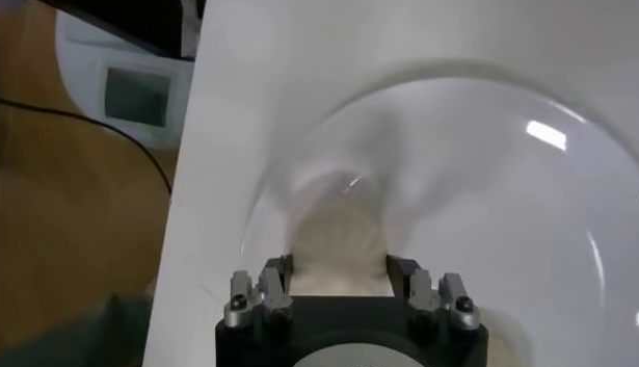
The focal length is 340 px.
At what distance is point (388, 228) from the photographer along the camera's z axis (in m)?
0.265

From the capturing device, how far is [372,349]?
0.128m

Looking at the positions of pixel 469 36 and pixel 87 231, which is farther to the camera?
pixel 87 231

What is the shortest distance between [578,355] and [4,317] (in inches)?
61.24

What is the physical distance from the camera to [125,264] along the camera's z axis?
3.597 ft

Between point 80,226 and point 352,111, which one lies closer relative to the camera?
point 352,111

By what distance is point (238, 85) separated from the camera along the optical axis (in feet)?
0.934

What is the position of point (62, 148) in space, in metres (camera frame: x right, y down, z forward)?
(-0.832, -0.115, 1.104)

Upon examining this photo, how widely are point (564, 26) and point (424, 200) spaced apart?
17.3 cm

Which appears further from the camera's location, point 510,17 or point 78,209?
point 78,209

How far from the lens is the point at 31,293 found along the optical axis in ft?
3.696

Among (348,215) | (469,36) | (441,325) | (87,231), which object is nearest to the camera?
(441,325)

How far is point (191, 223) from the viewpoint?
0.286m

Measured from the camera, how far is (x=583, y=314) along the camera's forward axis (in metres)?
0.251

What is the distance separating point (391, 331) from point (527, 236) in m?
0.172

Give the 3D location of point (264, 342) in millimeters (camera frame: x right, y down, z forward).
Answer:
(-22, 64, 137)

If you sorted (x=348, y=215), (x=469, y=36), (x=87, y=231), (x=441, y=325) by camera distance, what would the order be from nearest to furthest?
1. (x=441, y=325)
2. (x=348, y=215)
3. (x=469, y=36)
4. (x=87, y=231)

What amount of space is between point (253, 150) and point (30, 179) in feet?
4.013

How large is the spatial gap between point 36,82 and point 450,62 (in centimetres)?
130.7

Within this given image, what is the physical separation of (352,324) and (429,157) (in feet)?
0.508

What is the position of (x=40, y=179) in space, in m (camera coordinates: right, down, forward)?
(-0.915, -0.014, 1.115)

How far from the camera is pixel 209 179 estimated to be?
0.286 meters

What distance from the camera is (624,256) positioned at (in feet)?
0.801
